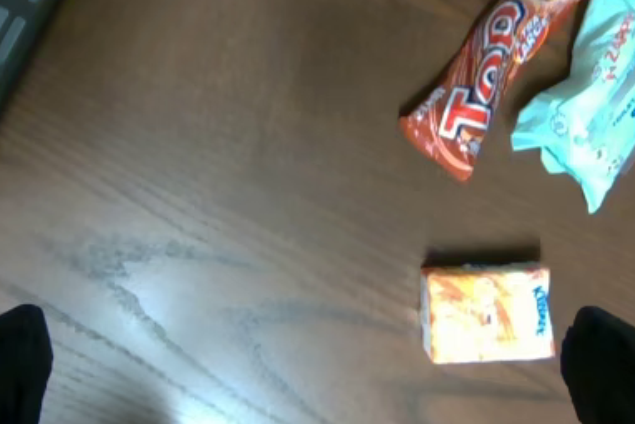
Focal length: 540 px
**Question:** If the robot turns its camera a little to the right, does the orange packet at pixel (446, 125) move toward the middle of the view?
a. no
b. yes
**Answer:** b

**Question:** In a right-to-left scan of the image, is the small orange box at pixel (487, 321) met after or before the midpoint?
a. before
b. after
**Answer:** a

